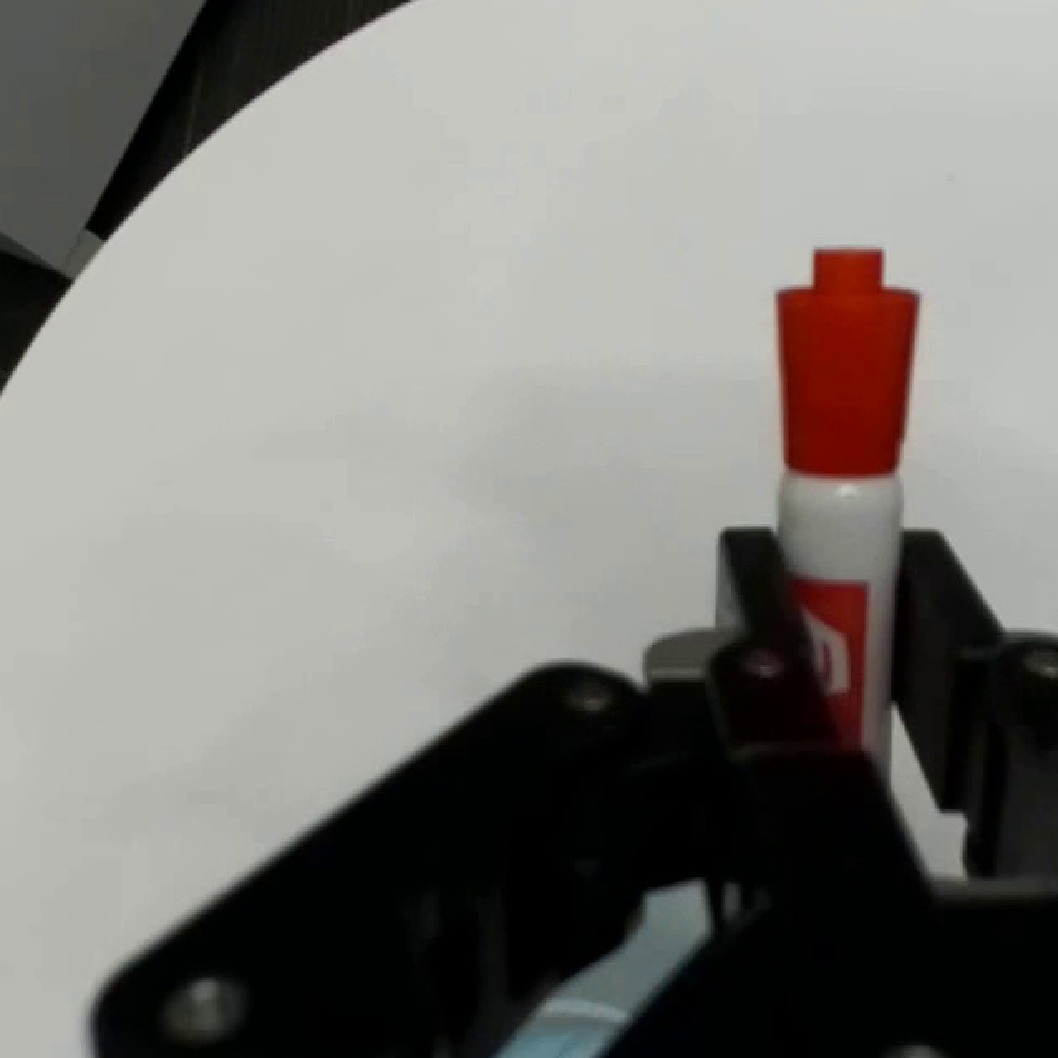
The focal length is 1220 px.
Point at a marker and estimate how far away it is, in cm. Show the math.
Pixel: (844, 320)
Edge pixels: (779, 502), (900, 510)
Size in pixels = sqrt((900 - 779)**2 + (510 - 502)**2) = 121 px
Real size ~ 1.5 cm
Depth = focal length * real size / size in pixels = 1220 * 1.5 / 121 = 15.1 cm
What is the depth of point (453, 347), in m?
0.426
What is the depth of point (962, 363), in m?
0.387
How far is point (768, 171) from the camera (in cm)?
41.9
